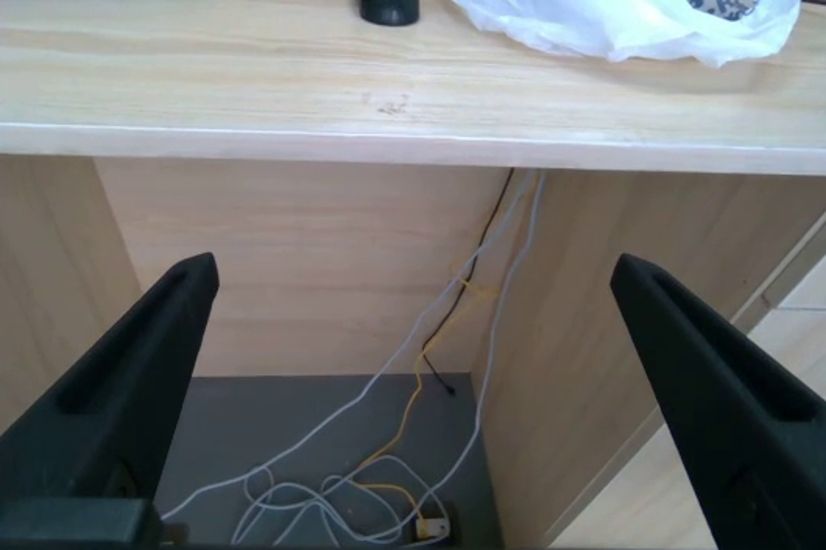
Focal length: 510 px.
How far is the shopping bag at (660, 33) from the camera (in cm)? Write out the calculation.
True span ≈ 20.9 cm
Endpoints: (502, 33), (790, 33)
Apparent span = 790 - 502 = 288 px
Depth = focal length · true span / apparent span = 510 · 20.9 / 288 = 37.0 cm
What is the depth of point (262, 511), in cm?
103.8
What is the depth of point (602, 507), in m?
0.711
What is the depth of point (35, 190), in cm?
65.0
